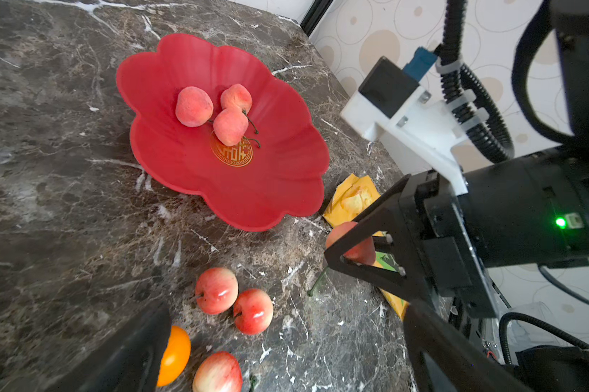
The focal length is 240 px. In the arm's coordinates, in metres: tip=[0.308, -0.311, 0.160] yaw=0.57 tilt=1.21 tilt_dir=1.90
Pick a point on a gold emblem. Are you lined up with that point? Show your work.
Gold emblem: pixel (233, 154)
Going straight down, the gripper lands at: (186, 346)
Gap right in the picture ≈ 0.008 m
Gap up in the picture ≈ 0.196 m
Picture right, in the arm's axes = (cos(yaw), sin(yaw)) = (cos(0.57), sin(0.57)) = (0.842, 0.540)
Picture up, in the arm's axes = (-sin(yaw), cos(yaw)) = (-0.540, 0.842)
Move = gap right × picture right + gap up × picture up = 0.008 × (0.842, 0.540) + 0.196 × (-0.540, 0.842) = (-0.099, 0.169) m
Target = tip + move = (0.308, -0.311) + (-0.099, 0.169) = (0.209, -0.142) m
Distance to move = √((-0.099)² + 0.169²) = 0.196 m
Lined up (within 0.02 m)? 0.196 ≥ 0.02, so no
